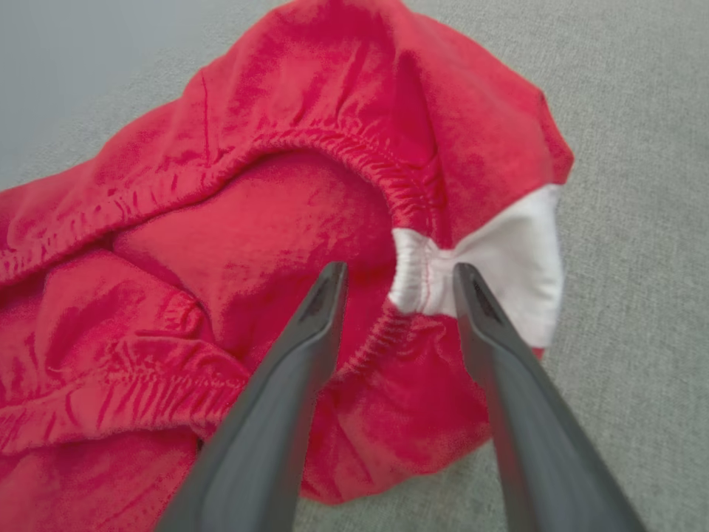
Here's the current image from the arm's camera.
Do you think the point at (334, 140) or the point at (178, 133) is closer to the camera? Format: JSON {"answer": "point at (334, 140)"}
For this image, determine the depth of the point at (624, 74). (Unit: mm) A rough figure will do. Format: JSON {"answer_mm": 203}
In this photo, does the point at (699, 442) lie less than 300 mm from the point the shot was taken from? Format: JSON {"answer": true}
